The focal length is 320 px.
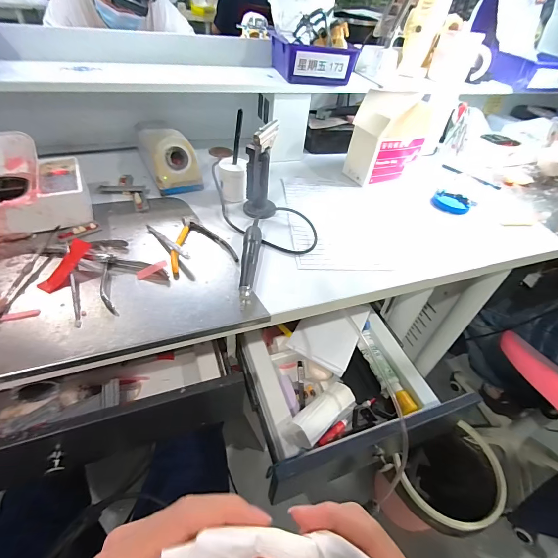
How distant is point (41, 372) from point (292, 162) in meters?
0.640

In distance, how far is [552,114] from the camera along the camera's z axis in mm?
1116

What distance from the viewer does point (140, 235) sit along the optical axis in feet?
1.671

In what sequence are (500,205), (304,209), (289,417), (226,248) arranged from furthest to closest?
(500,205) > (304,209) > (226,248) > (289,417)

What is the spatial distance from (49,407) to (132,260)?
243 mm

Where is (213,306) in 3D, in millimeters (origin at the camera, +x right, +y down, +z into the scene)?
(-87, 37, 427)

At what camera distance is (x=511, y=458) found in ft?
3.633

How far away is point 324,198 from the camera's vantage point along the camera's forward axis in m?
0.690

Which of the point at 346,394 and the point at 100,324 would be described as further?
the point at 346,394

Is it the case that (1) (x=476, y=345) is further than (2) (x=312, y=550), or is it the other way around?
(1) (x=476, y=345)

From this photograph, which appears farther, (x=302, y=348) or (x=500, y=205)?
(x=500, y=205)

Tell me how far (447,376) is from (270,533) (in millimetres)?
1438

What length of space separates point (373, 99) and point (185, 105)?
16.68 inches

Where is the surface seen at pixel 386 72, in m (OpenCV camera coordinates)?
(0.271, -0.519, 0.805)

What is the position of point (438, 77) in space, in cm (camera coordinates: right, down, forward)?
(41.7, -52.5, 83.4)

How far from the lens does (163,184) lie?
59.9 cm

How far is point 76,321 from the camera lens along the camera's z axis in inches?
15.16

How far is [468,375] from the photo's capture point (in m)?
1.355

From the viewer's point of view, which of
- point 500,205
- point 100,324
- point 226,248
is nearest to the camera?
point 100,324

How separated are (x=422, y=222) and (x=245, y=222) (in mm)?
368

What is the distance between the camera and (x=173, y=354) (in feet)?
1.748

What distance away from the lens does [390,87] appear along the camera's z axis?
0.826 m

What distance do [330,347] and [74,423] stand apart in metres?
0.376
